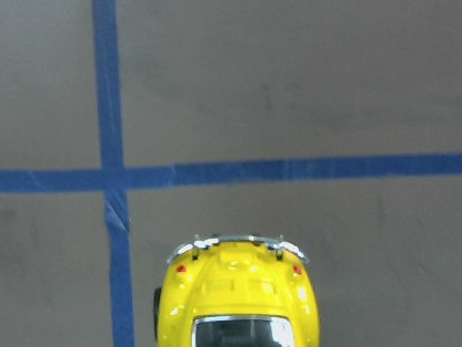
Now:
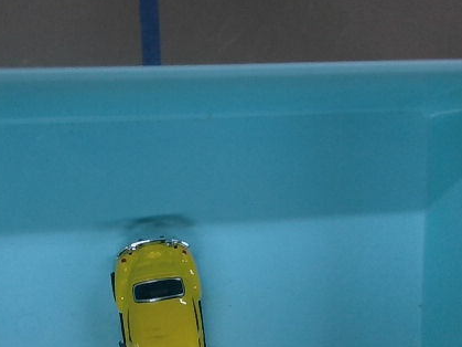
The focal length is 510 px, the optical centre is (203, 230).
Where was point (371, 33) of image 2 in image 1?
out of view
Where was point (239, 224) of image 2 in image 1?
out of view
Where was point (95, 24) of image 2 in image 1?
out of view
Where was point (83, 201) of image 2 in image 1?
out of view
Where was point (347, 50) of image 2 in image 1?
out of view
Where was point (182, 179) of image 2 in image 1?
out of view
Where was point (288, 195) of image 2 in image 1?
out of view
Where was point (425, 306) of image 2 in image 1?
out of view
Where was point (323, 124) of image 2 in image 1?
out of view
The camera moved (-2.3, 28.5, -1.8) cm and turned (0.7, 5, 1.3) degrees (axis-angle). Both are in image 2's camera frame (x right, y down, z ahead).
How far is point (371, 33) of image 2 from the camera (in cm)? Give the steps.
Same point in image 1: out of view, so can't triangulate
Depth by eye ≈ 28.3 cm
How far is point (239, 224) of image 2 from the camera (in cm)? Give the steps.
Same point in image 1: out of view, so can't triangulate
Depth by eye ≈ 28.5 cm
